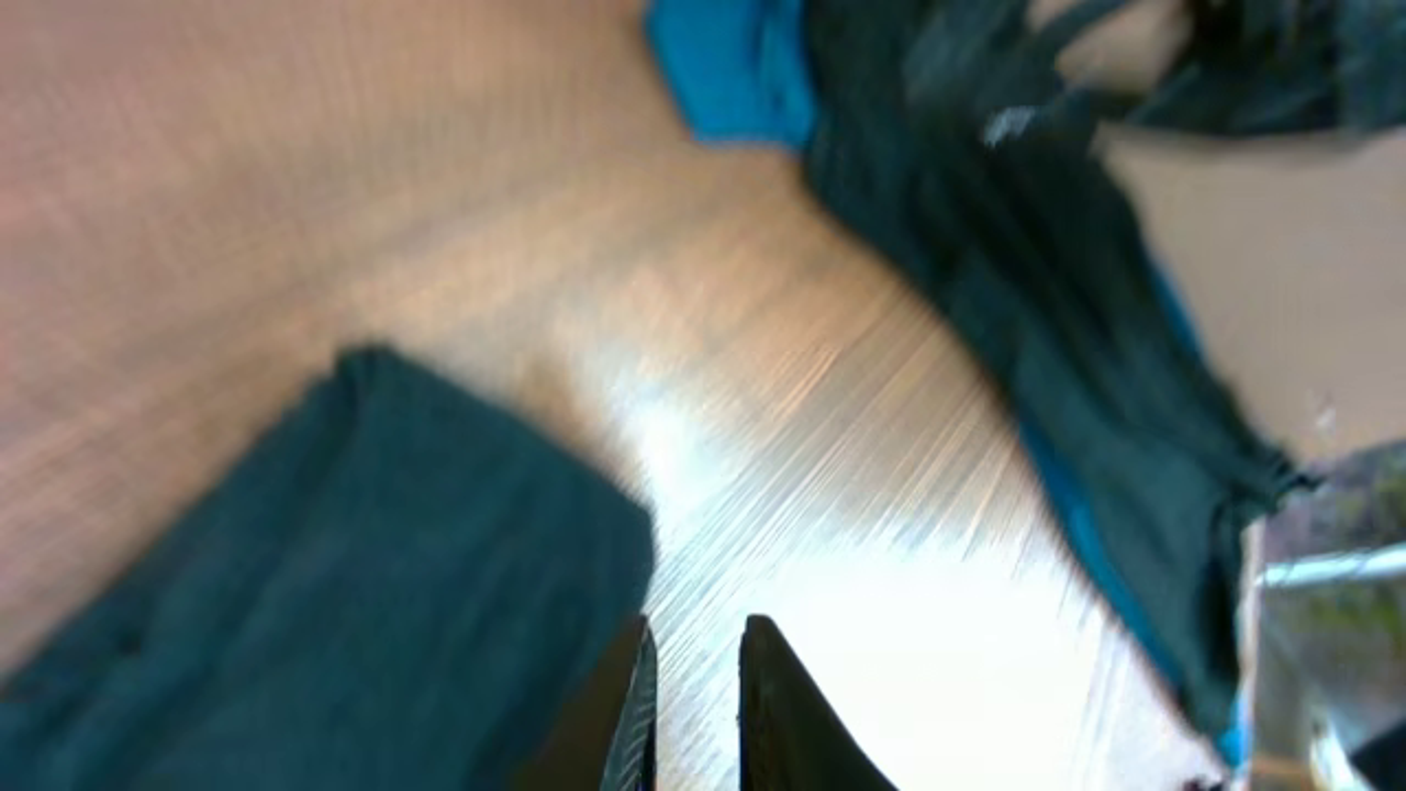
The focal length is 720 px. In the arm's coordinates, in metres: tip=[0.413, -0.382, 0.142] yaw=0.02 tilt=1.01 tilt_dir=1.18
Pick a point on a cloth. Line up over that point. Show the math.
Cloth: at (348, 636)
Spot straight below the gripper: (423, 689)
Offset right in the picture ≈ -0.024 m
Offset up in the picture ≈ 0.013 m
Picture right, in the arm's axes = (cos(yaw), sin(yaw)) = (cos(0.02), sin(0.02)) = (1.000, 0.020)
Picture up, in the arm's axes = (-sin(yaw), cos(yaw)) = (-0.020, 1.000)
Move = offset right * picture right + offset up * picture up = -0.024 * (1.000, 0.020) + 0.013 * (-0.020, 1.000) = (-0.024, 0.013) m
Target = tip + move = (0.413, -0.382) + (-0.024, 0.013) = (0.389, -0.369) m
Distance to move = sqrt((-0.024)^2 + 0.013^2) = 0.027 m
Already lined up (within 0.02 m)? 0.027 >= 0.02, so no
